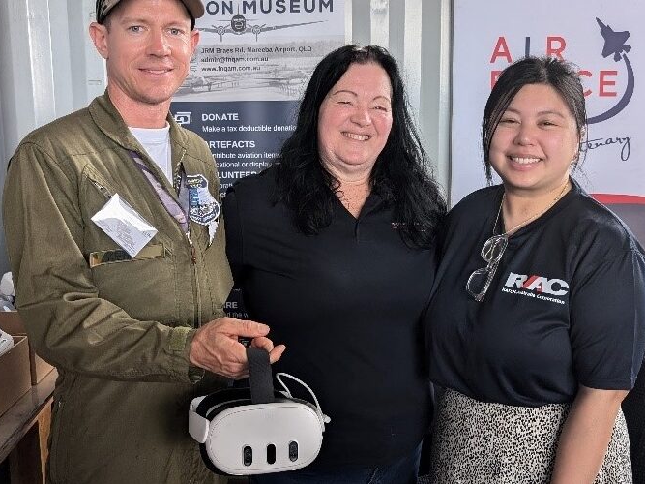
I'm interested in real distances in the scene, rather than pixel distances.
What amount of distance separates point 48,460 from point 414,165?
47.0 inches

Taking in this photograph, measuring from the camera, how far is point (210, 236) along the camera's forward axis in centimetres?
149

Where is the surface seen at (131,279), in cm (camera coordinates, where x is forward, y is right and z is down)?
(137, -42, 8)

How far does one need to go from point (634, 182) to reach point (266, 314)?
1.71m

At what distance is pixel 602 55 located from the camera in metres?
2.37

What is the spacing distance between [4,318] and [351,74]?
1.48 m

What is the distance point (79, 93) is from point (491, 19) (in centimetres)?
166

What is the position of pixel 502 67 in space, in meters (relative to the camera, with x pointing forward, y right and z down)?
(2.43, 0.71, -0.69)

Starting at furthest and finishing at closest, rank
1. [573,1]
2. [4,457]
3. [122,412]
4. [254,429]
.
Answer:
[573,1] → [4,457] → [122,412] → [254,429]

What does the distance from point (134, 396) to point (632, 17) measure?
7.25 feet

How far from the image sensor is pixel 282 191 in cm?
159

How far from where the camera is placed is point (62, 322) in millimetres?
1222

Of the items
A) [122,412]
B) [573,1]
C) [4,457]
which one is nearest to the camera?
[122,412]

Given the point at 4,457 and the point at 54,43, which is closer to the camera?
the point at 4,457

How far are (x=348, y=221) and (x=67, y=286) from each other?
0.67 meters

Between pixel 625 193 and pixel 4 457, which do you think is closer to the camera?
pixel 4 457

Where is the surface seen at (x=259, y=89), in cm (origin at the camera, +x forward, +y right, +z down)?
(245, -25, -60)

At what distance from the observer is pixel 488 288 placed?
1.39 m

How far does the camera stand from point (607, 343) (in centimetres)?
123

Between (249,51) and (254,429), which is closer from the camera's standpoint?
(254,429)

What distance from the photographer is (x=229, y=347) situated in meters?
1.16

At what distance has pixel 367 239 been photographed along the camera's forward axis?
1532 millimetres

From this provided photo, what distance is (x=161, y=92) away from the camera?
1.43m
